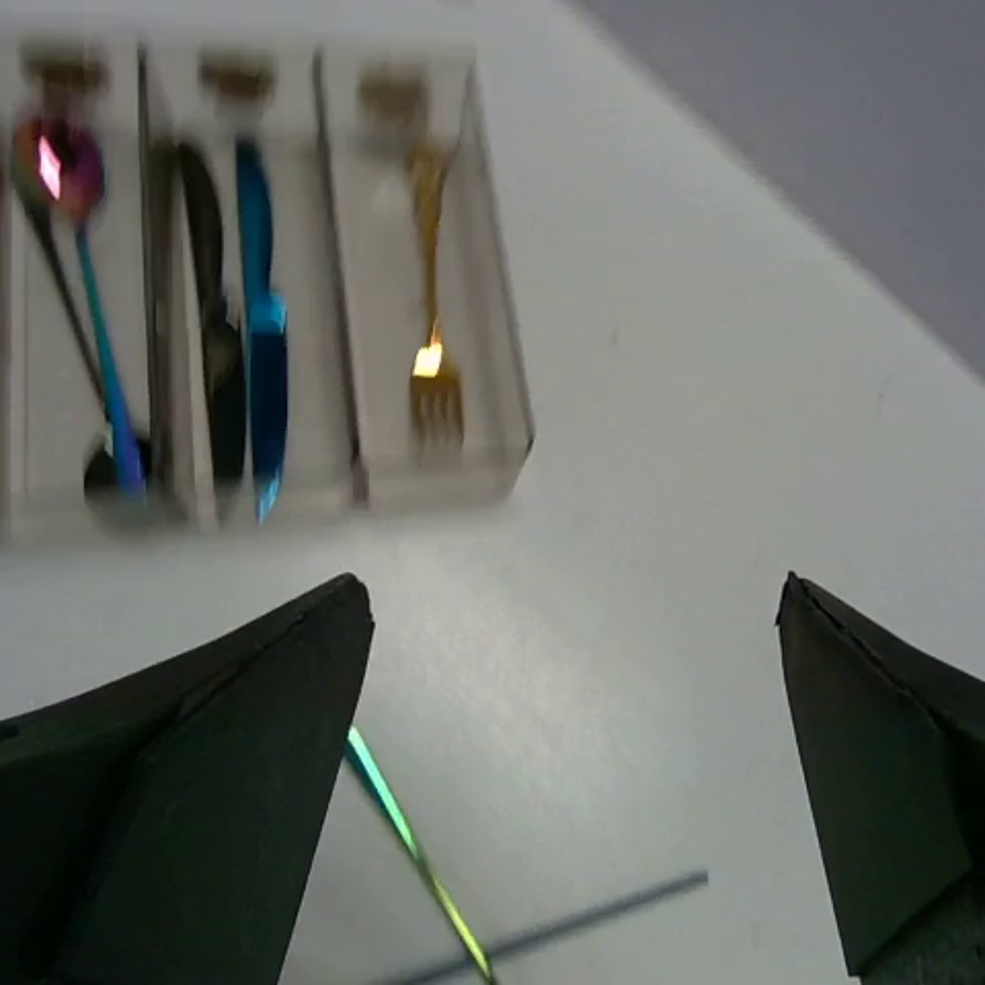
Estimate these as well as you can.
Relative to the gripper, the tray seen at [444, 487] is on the left.
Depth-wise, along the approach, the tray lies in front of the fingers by 19.6 cm.
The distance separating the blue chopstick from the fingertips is 29.1 cm.
